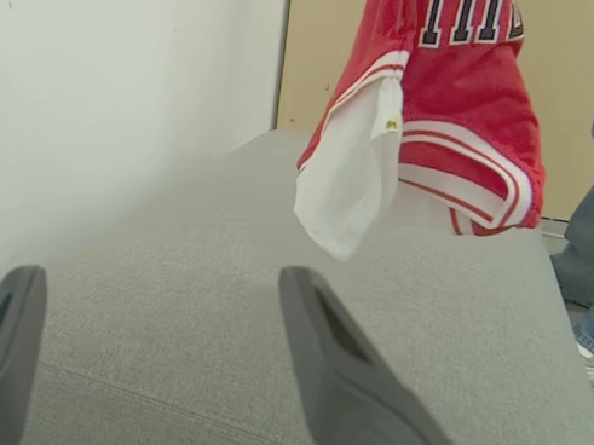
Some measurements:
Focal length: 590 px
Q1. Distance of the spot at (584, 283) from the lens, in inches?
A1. 47.9

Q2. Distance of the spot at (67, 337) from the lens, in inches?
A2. 18.9

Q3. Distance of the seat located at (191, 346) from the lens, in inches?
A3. 18.9

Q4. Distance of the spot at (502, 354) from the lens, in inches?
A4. 20.8

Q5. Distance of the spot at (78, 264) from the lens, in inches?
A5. 23.3

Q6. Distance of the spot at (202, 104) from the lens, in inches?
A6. 59.9

